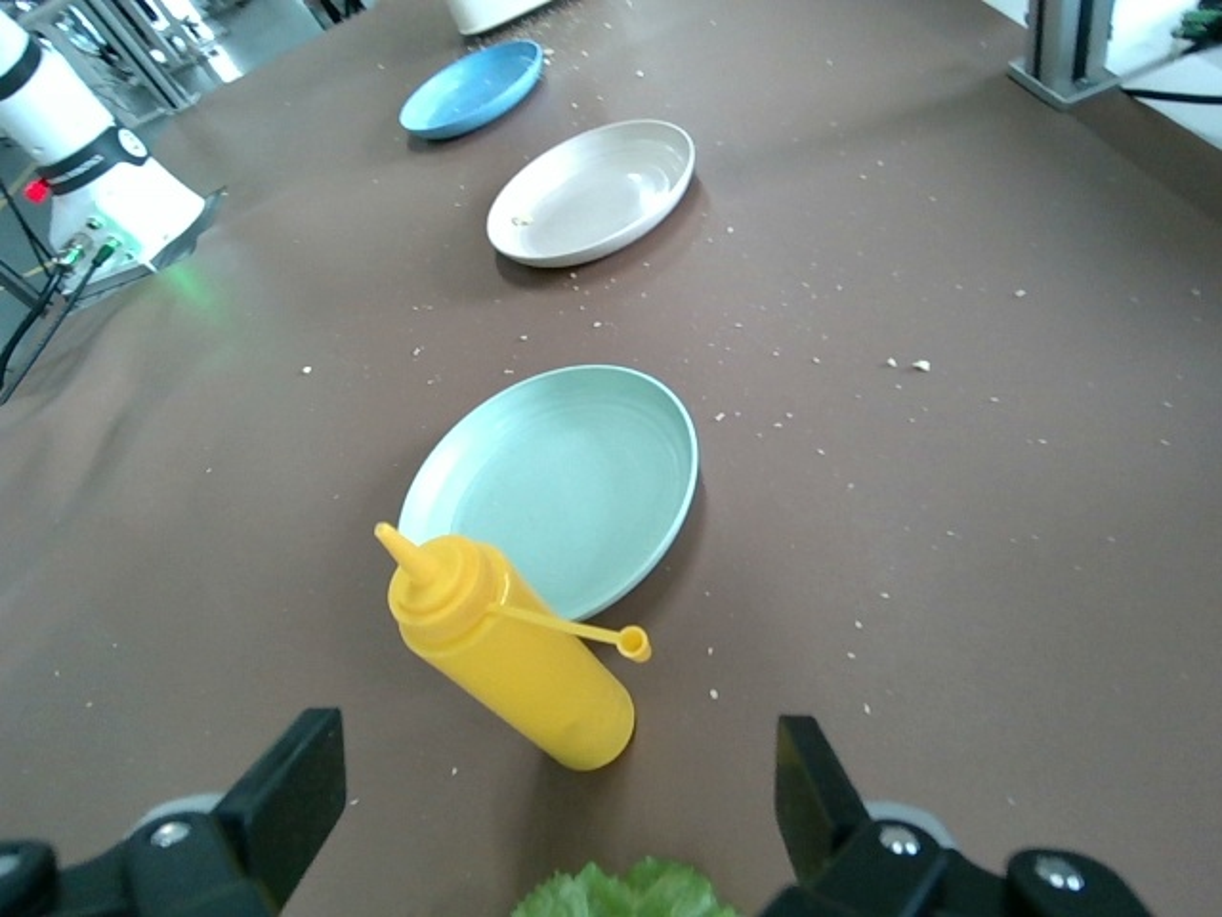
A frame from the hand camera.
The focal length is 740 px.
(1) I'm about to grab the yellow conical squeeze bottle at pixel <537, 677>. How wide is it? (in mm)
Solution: I'd estimate 43 millimetres.
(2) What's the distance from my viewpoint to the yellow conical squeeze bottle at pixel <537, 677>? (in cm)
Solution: Depth: 28.9 centimetres.
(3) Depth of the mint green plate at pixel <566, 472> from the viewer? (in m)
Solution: I'd say 0.482 metres.
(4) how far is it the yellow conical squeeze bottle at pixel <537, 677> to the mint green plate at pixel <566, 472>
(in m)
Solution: About 0.207 metres apart.
